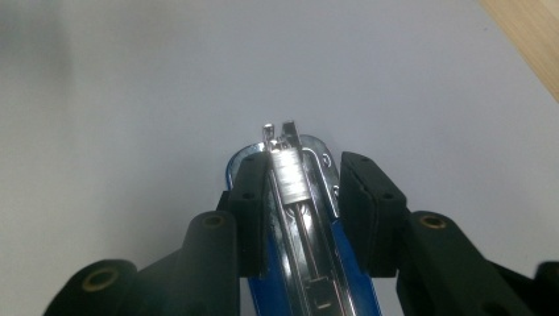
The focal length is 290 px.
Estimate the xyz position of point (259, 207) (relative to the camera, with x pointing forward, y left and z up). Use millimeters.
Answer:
(75, 5, -13)

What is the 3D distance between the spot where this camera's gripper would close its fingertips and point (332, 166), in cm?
2.7

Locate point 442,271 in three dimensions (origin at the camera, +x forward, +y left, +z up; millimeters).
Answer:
(53, -30, -21)

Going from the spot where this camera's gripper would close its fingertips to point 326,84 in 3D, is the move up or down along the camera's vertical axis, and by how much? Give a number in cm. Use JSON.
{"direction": "up", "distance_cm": 5.3}

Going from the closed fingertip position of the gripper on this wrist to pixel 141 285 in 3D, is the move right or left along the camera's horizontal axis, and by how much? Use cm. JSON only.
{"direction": "left", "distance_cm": 3.7}

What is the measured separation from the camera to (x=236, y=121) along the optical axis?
170 millimetres

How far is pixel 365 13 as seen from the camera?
0.207 m

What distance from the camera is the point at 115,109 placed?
6.78 inches

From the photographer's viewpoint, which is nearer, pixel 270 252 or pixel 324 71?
pixel 270 252

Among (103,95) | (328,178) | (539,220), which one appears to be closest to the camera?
(328,178)

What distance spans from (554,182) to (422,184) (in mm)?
74

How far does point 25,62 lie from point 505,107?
308 millimetres

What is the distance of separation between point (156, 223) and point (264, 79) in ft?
0.346

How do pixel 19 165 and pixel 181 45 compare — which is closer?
pixel 19 165

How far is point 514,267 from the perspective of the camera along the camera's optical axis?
0.141m

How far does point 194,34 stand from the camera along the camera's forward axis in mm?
196

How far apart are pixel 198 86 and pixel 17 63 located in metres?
0.120

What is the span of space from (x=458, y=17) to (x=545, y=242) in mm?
158

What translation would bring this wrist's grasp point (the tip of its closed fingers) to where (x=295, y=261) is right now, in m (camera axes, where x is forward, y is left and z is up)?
(0.001, 0.002, -0.035)

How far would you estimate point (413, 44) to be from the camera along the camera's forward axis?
0.644 feet

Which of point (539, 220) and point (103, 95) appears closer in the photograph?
point (539, 220)

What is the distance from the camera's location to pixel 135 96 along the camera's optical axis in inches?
6.93

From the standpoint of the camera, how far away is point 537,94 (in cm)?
18.1

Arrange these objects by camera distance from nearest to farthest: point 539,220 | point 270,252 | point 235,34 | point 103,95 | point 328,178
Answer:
point 270,252 → point 328,178 → point 539,220 → point 103,95 → point 235,34

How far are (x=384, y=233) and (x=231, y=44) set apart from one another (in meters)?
0.165

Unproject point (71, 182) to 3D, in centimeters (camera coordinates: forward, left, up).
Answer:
(15.4, 11.2, -1.4)

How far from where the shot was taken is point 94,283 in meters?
0.056
